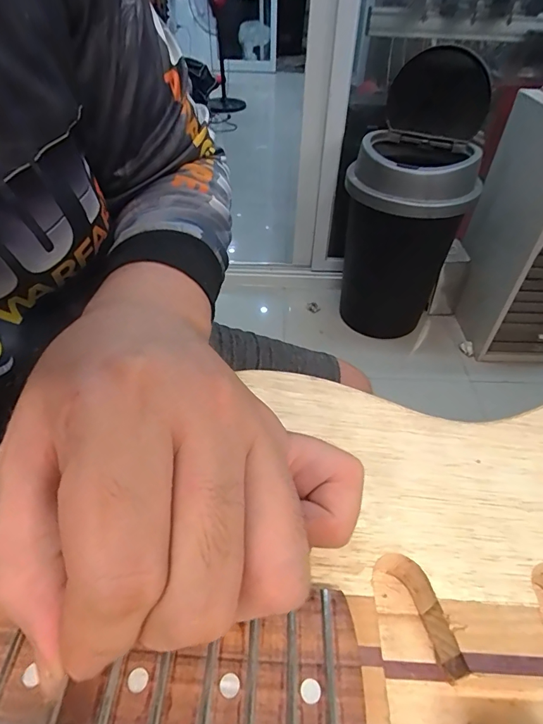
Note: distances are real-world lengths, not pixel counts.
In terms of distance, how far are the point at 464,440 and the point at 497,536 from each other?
4.6 centimetres

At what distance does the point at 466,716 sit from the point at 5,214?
0.952 feet

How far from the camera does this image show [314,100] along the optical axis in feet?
4.088

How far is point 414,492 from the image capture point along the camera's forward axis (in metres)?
0.179

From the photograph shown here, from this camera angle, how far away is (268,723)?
117mm

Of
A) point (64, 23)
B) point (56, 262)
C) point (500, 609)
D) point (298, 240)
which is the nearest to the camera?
point (500, 609)

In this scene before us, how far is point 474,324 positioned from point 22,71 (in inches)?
58.38

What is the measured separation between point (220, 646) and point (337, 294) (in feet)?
5.003

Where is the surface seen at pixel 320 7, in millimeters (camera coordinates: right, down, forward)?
(127, -913, 1057)

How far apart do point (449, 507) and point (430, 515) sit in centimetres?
1.0

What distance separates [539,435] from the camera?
207 millimetres

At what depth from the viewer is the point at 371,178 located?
3.634ft

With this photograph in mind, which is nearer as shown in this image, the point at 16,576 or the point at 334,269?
the point at 16,576

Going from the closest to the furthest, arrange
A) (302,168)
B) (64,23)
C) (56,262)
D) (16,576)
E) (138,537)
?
(138,537)
(16,576)
(64,23)
(56,262)
(302,168)

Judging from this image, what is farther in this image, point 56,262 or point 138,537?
point 56,262

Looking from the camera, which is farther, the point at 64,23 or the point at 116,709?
the point at 64,23

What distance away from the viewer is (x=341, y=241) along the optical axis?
1.409m

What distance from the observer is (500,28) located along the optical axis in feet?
4.110

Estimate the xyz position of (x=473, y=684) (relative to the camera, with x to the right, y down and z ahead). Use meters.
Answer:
(0.072, 0.115, 0.147)

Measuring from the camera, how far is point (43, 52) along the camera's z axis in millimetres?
195

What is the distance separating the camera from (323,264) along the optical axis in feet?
5.195

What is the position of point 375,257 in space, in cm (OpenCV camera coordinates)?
(32.0, -32.2, 125.9)

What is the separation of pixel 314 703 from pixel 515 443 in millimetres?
148
